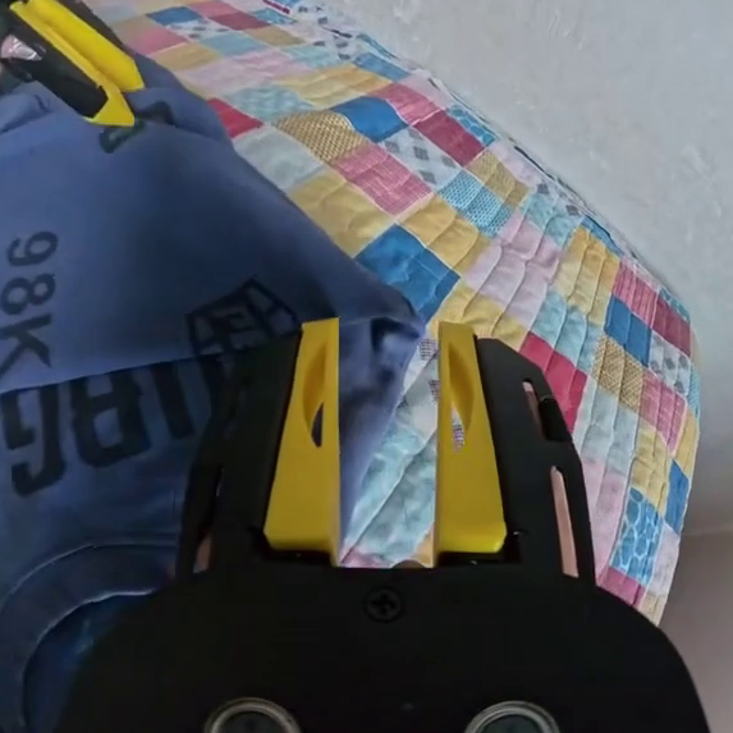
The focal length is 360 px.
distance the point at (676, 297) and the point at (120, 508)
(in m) 0.634 meters
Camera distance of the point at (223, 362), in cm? 17.2 centimeters
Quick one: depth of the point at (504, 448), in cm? 7.5 centimeters
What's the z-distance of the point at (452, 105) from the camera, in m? 0.351 meters
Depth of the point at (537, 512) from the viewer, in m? 0.064 meters
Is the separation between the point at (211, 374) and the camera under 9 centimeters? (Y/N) N
